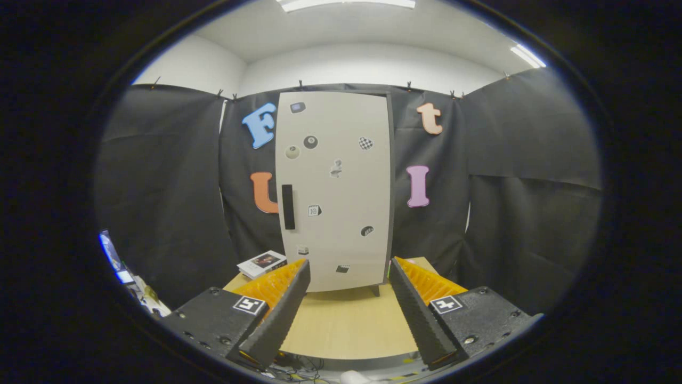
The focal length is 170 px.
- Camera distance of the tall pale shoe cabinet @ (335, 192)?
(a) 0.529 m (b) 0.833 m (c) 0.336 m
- a
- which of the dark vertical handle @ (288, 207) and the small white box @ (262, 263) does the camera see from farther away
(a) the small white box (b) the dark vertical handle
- a
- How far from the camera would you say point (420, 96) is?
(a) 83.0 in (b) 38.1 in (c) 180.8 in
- b
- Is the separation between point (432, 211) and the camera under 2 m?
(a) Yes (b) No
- a
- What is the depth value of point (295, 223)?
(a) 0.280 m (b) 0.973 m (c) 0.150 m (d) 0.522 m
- d
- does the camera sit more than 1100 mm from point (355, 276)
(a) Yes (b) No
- b
